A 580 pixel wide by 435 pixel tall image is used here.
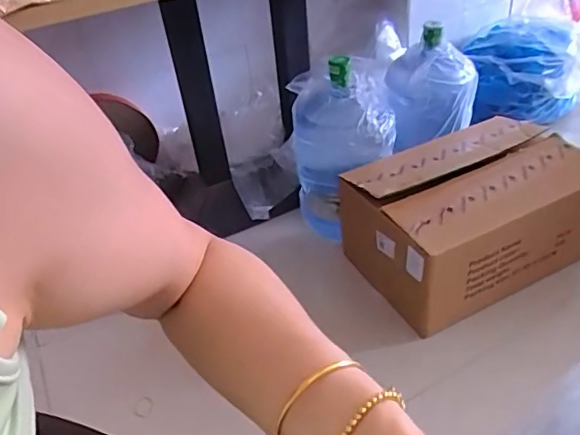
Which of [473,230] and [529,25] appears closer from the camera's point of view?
[473,230]

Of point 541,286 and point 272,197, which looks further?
point 272,197

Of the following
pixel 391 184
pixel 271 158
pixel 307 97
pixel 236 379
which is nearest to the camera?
pixel 236 379

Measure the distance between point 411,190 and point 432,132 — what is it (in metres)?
0.339

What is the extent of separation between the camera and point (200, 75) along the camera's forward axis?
4.626 ft

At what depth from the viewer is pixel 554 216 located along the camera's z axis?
114.9 cm

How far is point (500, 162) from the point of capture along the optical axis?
123.0cm

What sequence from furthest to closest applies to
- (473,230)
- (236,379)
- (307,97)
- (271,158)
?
(271,158), (307,97), (473,230), (236,379)

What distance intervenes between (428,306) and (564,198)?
38.8 centimetres

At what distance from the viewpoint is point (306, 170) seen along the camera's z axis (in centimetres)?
139.2

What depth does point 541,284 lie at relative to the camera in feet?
4.342

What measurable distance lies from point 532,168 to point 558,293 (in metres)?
0.334

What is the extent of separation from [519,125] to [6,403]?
1.412 meters

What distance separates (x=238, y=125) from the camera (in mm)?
1724

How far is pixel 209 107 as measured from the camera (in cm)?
149.5

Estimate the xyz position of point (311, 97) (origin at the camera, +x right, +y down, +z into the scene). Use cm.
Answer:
(5.7, -31.3, 136.7)

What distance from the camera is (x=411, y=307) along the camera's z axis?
116.4 centimetres

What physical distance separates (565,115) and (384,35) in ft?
2.285

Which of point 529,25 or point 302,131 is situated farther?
point 529,25

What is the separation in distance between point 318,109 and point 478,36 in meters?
0.838

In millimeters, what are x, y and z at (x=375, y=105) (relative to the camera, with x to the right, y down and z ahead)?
(211, -277, 1280)

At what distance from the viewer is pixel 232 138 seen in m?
1.732

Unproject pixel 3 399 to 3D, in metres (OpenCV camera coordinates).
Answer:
(-0.093, 0.059, 0.173)
